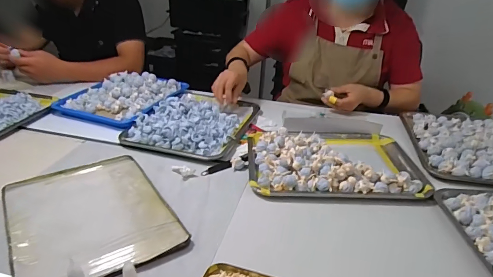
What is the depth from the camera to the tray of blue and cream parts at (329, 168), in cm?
73.0
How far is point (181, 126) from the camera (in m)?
0.870
